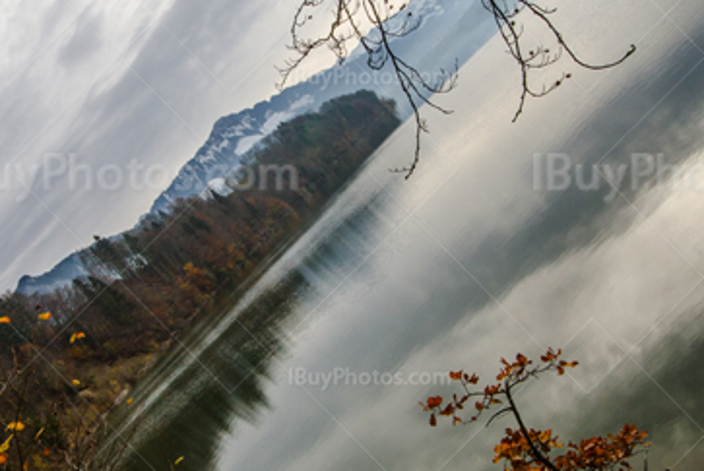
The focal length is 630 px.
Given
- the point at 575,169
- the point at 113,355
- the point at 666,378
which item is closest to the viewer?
the point at 666,378

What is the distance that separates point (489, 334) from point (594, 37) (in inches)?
967

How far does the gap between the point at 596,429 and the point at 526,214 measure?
13.2m

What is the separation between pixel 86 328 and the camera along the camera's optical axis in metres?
52.6

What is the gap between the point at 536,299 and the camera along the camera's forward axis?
58.4 feet

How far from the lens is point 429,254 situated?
100ft

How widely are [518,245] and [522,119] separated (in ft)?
74.2

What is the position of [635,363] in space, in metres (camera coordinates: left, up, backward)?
(-5.54, -2.53, -13.16)

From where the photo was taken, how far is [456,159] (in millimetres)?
46872

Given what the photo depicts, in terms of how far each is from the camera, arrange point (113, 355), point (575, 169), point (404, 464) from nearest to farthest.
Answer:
point (404, 464) < point (575, 169) < point (113, 355)

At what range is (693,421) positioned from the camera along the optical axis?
1101 centimetres

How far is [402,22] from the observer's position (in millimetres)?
4325

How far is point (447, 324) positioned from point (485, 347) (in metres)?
3.71

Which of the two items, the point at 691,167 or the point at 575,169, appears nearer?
the point at 691,167

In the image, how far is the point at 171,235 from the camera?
7499 centimetres

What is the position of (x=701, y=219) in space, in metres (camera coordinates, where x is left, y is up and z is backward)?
(-8.36, 0.40, -16.13)

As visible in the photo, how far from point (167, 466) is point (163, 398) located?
13.6 meters

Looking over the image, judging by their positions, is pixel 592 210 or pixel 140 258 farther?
pixel 140 258

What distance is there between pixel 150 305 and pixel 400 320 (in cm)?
4058

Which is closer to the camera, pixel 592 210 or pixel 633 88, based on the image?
pixel 592 210

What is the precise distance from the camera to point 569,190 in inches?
901

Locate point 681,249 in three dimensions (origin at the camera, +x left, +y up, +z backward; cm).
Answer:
(-770, -30, -1571)

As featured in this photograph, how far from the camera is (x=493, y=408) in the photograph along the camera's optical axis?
1541cm
